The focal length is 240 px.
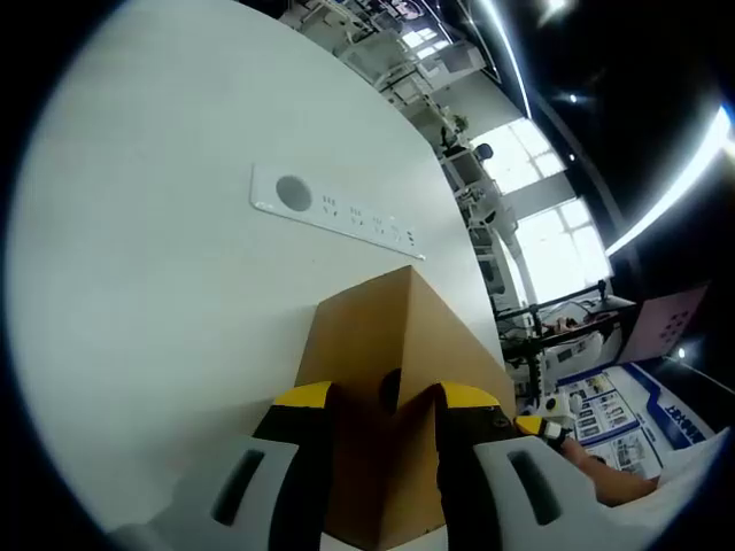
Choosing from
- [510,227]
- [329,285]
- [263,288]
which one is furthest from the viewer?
[510,227]

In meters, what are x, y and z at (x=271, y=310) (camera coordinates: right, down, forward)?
(-0.081, 0.024, 0.165)

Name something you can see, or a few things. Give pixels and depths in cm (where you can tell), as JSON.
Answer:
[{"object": "closed brown cardboard shoe box", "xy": [396, 339], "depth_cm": 11.7}, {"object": "flat white power strip", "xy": [333, 215], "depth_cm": 25.8}, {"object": "white table", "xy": [149, 264]}]

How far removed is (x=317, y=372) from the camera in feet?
0.46

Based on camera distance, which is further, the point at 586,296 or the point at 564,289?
the point at 564,289

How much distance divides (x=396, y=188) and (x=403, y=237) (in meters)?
0.11

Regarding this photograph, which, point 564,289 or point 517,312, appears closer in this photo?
point 517,312

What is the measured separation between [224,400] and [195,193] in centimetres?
14.7

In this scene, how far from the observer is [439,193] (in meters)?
0.68

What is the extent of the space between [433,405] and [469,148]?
3.09 metres

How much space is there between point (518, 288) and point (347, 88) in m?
2.31

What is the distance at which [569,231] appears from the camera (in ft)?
12.82

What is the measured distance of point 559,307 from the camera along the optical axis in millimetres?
1432

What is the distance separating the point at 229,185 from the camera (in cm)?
16.0

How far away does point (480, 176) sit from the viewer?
2.73 meters

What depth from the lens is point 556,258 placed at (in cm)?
403.6

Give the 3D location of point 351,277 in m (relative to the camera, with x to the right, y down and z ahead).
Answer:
(-0.031, -0.001, 0.251)

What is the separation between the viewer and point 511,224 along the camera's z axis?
2819mm
